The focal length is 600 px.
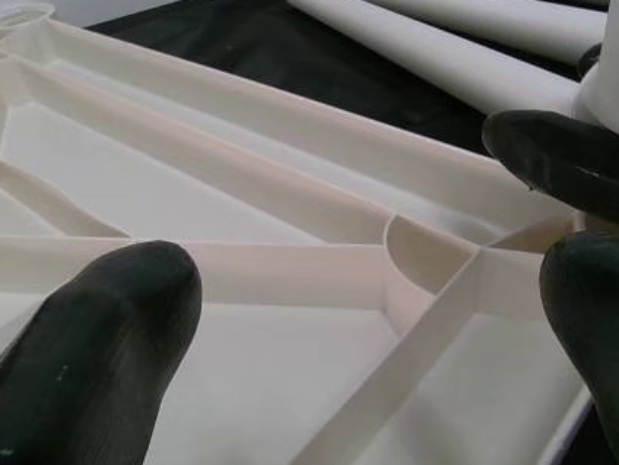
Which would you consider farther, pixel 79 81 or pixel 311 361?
pixel 79 81

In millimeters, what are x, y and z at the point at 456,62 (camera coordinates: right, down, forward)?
(80, -93, 321)

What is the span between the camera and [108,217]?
0.277 m

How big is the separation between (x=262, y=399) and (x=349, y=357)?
0.031 meters

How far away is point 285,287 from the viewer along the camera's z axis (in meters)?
0.217

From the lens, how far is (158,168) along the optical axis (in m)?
0.302

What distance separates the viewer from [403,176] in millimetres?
265

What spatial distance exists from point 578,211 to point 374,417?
0.095 metres

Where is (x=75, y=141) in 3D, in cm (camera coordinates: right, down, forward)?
(-13.3, -5.2, 33.9)

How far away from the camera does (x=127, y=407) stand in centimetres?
7.1

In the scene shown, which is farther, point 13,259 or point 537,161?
point 13,259

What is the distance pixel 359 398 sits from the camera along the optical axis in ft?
0.537

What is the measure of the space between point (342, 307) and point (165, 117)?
15.9 cm

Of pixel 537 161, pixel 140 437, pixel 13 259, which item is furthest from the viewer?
pixel 13 259

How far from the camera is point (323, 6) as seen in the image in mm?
428

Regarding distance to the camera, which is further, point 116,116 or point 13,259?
point 116,116

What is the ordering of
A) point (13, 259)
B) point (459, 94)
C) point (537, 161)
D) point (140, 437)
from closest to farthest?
point (140, 437) < point (537, 161) < point (13, 259) < point (459, 94)

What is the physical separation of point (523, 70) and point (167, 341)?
257 mm

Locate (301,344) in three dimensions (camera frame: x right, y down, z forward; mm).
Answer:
(-3, 37, 199)

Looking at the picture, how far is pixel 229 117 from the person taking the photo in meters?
0.327

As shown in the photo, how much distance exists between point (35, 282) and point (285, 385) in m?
0.122

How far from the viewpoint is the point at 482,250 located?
193 mm

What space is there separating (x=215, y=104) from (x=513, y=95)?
15.9 centimetres
